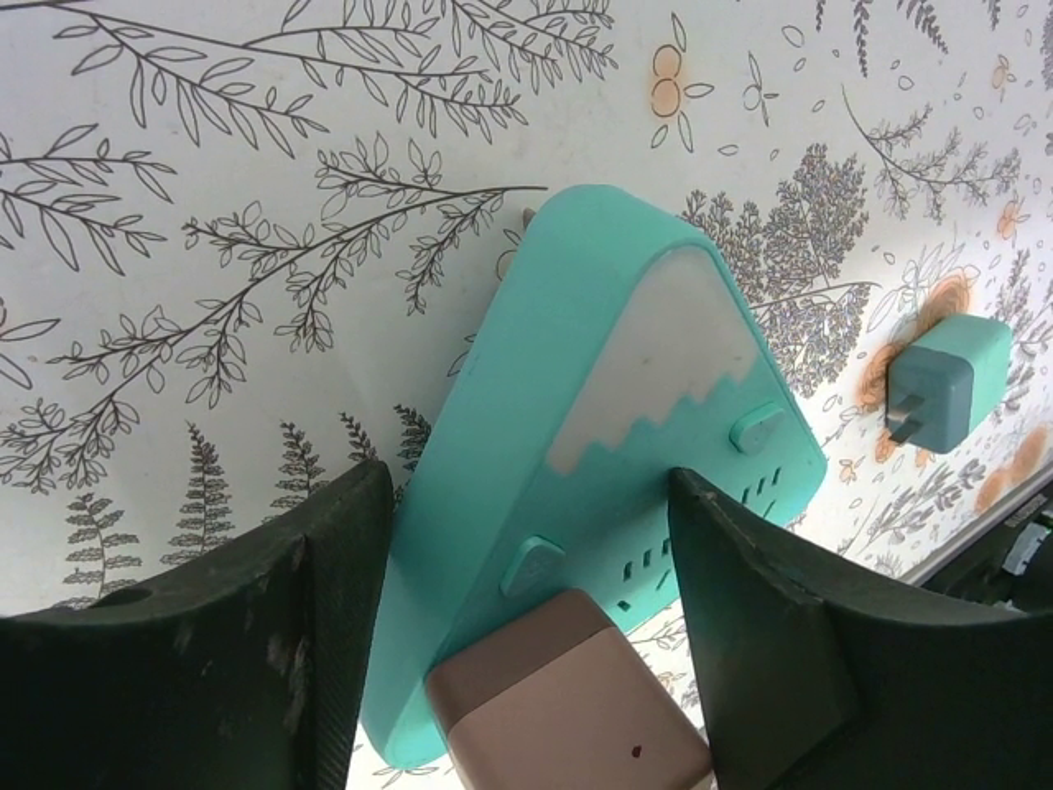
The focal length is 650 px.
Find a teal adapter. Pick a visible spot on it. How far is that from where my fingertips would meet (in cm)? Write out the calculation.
Where the fingertips would meet: at (525, 477), depth: about 14.9 cm
Teal adapter: at (946, 379), depth: about 24.7 cm
Forward = object depth - fingertip depth = 24.7 - 14.9 = 9.8 cm
Right of the fingertips: about 16.4 cm
Down from the fingertips: about -2.5 cm
Total distance = sqrt(forward^2 + right^2 + down^2) = sqrt(9.8^2 + 16.4^2 + (-2.5)^2) = 19.3 cm
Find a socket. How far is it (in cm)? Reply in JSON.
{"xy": [576, 379], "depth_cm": 11.5}
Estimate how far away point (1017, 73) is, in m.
0.24
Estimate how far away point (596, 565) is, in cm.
14.8
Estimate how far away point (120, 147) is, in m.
0.11
